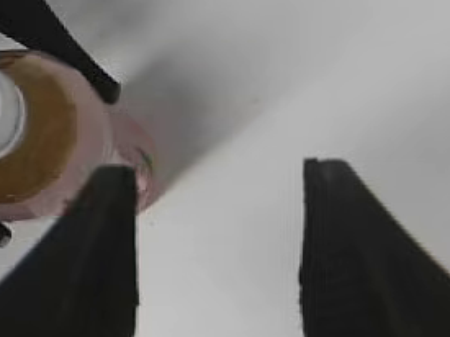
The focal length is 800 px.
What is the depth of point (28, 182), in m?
0.27
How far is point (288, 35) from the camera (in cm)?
46.1
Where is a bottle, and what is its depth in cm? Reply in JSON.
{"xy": [53, 134], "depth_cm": 27.3}
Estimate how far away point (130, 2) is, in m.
0.47
